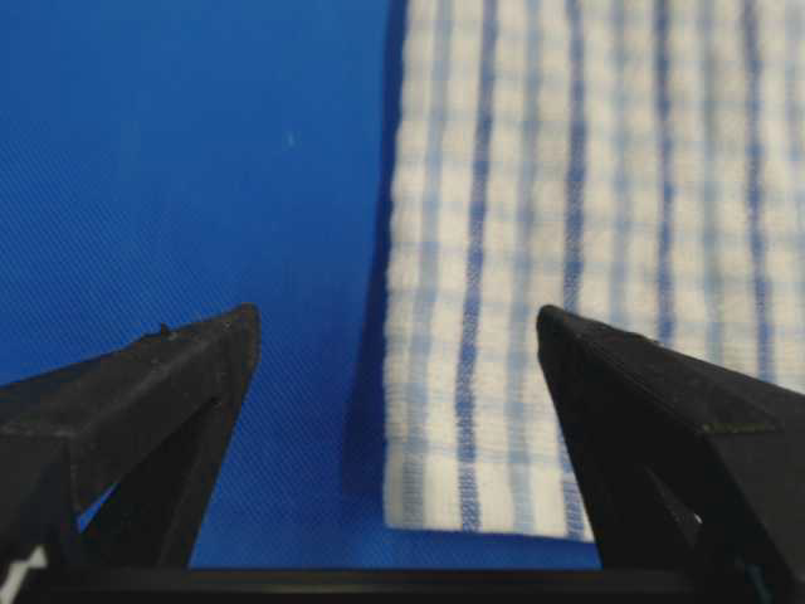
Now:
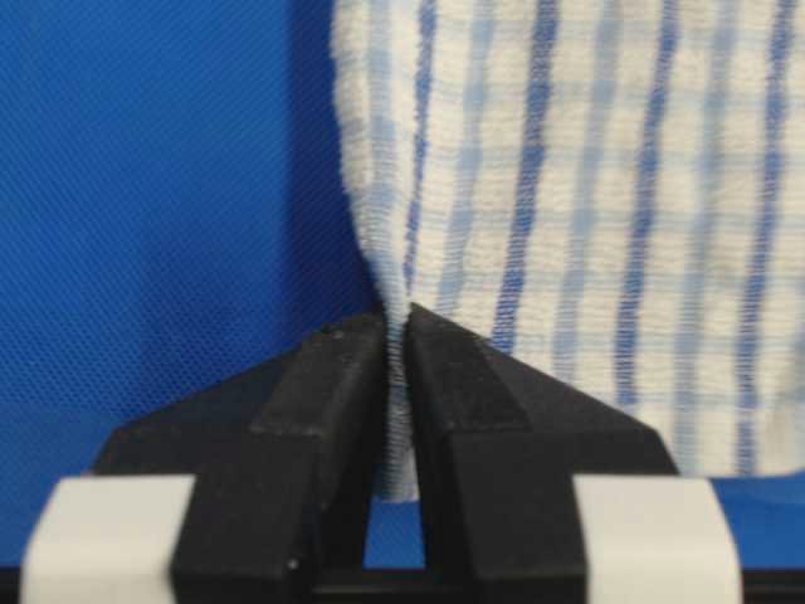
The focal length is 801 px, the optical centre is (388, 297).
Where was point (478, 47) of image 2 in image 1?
[523, 192]
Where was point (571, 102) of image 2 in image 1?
[599, 234]
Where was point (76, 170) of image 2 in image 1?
[202, 290]
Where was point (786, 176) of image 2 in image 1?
[780, 291]
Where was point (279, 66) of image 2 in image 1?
[366, 209]
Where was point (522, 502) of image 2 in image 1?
on the gripper
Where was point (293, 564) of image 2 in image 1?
on the gripper
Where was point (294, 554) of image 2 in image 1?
on the gripper
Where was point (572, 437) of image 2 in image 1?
on the gripper
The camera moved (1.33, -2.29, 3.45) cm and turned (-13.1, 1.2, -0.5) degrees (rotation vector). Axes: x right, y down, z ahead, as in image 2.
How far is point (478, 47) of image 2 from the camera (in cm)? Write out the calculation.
In image 1: (523, 192)
Lens distortion: small
Without the rotation = (523, 192) rotated by (13.1, -1.2, 0.5) degrees = (515, -2)
Shift in y = -2 − 47 = -49 px
Pixels from centre = -2 − 297 = -299 px
Depth = (focal length × move down − pixels from centre × move ahead) ÷ shift = (801 × (-2.29) − (-299) × 3.45) ÷ (-49) = (-1834.29 − (-1031.55)) ÷ (-49) = -802.74 ÷ (-49) = 16.4 cm
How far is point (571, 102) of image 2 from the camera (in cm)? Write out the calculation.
In image 1: (599, 234)
Lens distortion: small
Without the rotation = (599, 234) rotated by (13.1, -1.2, 0.5) degrees = (592, 46)
Shift in y = 46 − 102 = -56 px
Pixels from centre = 46 − 297 = -251 px
Depth = (focal length × move down − pixels from centre × move ahead) ÷ shift = (801 × (-2.29) − (-251) × 3.45) ÷ (-56) = (-1834.29 − (-865.95)) ÷ (-56) = -968.34 ÷ (-56) = 17.3 cm
